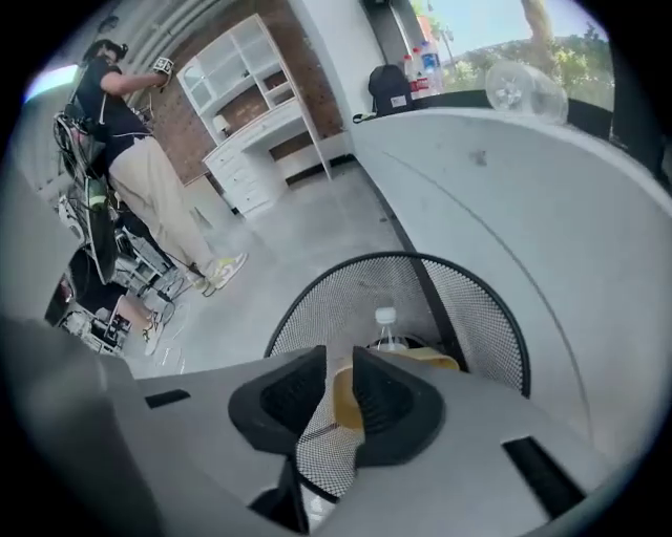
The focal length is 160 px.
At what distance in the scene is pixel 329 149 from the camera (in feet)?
5.102

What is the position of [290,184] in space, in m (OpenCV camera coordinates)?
(-0.614, -1.059, 1.821)

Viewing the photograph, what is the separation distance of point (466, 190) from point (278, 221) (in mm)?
1141

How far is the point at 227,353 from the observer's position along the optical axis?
1.551 feet

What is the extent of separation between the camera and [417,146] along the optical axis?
7.57 inches

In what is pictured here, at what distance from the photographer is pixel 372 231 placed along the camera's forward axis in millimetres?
636

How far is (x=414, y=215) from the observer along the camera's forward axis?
13.16 inches

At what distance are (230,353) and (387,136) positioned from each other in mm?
823

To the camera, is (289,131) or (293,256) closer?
(293,256)

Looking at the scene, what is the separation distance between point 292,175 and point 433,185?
1.986 meters

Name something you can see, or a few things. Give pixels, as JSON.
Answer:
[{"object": "bottle", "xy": [387, 324]}, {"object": "container", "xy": [433, 359]}, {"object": "bin mesh", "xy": [492, 314]}]

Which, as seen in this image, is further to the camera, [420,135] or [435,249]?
[435,249]

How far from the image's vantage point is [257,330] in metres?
0.502

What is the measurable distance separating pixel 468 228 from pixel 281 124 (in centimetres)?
143.1

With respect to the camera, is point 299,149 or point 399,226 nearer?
point 399,226

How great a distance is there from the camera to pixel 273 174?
1517mm

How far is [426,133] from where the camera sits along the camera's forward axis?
153 millimetres

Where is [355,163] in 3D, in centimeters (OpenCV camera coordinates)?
(17.6, -110.9, 149.4)
